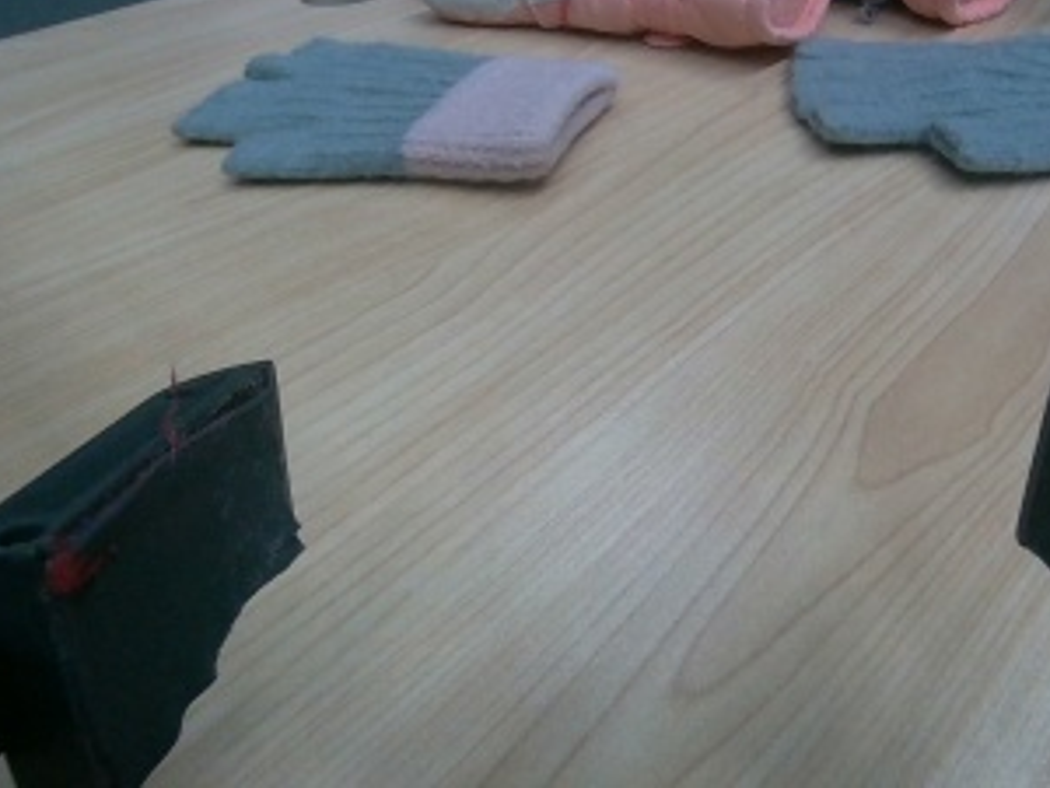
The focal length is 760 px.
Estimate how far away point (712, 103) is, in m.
0.294
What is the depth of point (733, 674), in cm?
12.7
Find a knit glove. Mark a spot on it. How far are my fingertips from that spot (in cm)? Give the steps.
Where the fingertips would meet: pixel (649, 418), depth ≈ 11.4 cm
Knit glove: pixel (341, 110), depth ≈ 28.2 cm
Forward = object depth − fingertip depth = 28.2 − 11.4 = 16.8 cm
Right of the fingertips ≈ -10.0 cm
Down from the fingertips ≈ -10.4 cm
Straight-line distance = √(forward² + right² + down²) = √(16.8² + (-10.0)² + (-10.4)²) = 22.1 cm
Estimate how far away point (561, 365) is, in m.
0.186
